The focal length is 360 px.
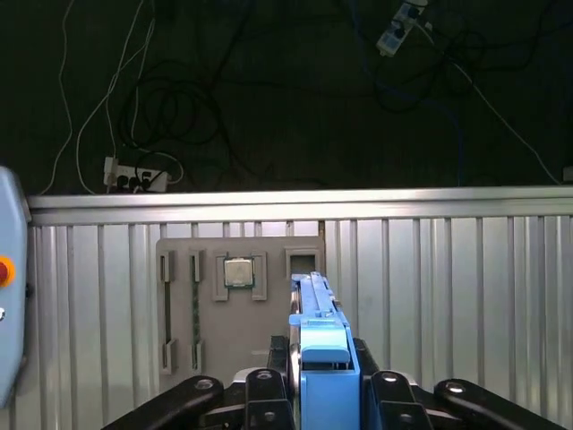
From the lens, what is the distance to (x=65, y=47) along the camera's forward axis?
128.5cm

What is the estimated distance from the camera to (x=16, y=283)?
41.0 cm

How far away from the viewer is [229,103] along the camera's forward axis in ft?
4.17

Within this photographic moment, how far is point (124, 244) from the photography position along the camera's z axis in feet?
1.46

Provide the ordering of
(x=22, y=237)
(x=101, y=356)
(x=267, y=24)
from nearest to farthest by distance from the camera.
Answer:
(x=22, y=237), (x=101, y=356), (x=267, y=24)

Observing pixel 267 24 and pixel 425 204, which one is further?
pixel 267 24

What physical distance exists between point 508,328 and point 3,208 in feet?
2.08

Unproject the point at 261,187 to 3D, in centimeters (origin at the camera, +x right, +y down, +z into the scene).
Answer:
(-8.8, -11.5, 127.1)

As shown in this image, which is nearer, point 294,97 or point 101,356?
point 101,356

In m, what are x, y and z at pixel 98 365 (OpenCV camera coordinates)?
(-0.240, 0.186, 0.447)

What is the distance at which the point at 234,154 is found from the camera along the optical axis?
1272mm

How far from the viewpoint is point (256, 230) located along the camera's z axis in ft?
1.46

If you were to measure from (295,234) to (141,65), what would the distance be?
45.24 inches

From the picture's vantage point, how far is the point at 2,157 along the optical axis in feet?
4.21

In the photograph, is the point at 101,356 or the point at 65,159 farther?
the point at 65,159

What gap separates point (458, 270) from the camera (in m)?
0.45

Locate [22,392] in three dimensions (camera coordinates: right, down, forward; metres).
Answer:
(-0.336, 0.221, 0.447)

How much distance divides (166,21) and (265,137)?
55.7cm

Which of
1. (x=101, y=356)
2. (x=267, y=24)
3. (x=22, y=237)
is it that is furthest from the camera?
(x=267, y=24)

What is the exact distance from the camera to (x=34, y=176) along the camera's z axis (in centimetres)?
128.0

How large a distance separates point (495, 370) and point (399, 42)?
3.870 feet

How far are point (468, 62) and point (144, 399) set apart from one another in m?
1.44

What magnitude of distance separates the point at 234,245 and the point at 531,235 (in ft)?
1.24
